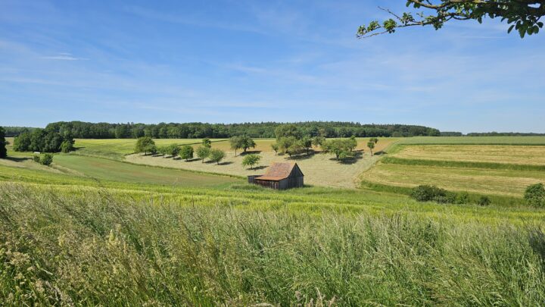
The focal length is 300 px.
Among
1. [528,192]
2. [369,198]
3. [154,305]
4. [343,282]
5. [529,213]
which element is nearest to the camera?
[154,305]

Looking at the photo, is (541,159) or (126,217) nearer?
(126,217)

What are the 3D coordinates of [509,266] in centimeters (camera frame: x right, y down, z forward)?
(283, 135, 362)

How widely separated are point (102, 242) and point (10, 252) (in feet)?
3.36

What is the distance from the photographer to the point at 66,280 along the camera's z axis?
117 inches

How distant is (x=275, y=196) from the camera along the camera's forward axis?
2061 centimetres

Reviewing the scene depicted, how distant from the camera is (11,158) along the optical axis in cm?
7212

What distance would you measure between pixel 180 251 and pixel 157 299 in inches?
20.4

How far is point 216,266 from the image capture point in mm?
2885

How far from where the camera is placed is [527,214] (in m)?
14.6

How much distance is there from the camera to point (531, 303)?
2758 mm

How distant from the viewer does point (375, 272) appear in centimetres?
330

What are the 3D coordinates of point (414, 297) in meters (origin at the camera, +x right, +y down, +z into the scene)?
(1.36, 1.38, 2.91)

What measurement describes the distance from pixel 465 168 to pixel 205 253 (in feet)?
234

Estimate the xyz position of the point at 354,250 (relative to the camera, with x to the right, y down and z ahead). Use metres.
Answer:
(1.04, 1.23, 3.86)

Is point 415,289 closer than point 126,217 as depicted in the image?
Yes

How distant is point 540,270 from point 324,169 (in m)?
70.7

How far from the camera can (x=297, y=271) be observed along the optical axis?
3.23 meters

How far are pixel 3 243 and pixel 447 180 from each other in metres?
62.4

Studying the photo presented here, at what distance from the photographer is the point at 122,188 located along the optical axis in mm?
20375

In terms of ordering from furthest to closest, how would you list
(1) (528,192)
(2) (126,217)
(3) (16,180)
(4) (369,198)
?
(1) (528,192), (4) (369,198), (3) (16,180), (2) (126,217)

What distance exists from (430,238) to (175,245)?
3.83 meters

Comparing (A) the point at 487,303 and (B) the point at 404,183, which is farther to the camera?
(B) the point at 404,183
